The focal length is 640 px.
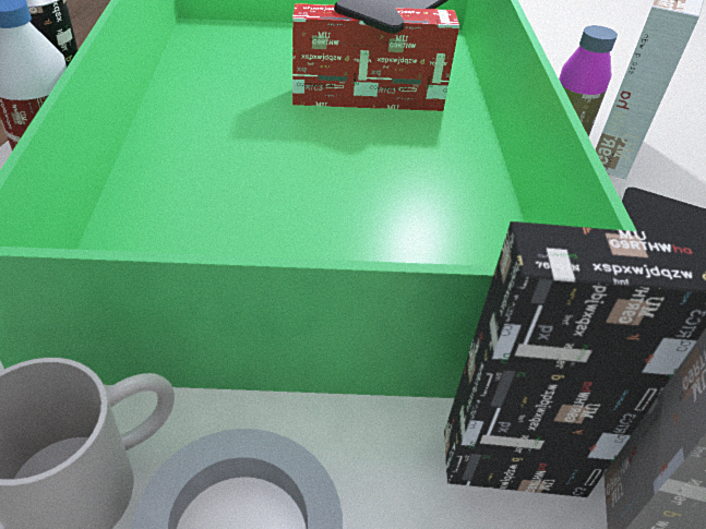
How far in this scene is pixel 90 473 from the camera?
1.042 ft

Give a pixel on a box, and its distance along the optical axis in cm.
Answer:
(372, 59), 67.0 cm

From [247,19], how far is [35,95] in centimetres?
41.5

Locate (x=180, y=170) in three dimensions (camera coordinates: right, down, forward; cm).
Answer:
(-16.6, -9.0, 60.5)

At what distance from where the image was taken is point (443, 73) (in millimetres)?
683

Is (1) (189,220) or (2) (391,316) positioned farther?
(1) (189,220)

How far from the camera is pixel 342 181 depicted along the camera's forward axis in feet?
1.998

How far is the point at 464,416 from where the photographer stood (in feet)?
1.193

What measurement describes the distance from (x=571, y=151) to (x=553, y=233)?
0.708ft

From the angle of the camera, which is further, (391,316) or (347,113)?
(347,113)

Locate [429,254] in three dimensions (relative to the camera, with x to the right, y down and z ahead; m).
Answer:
(0.064, -0.008, 0.543)

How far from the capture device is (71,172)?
499 mm

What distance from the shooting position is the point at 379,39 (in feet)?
2.150

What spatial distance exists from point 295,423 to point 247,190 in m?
0.251

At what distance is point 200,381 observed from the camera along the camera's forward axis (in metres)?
0.428

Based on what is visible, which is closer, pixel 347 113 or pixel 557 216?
pixel 557 216

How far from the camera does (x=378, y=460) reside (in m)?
0.405

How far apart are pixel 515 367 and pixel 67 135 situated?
379 mm
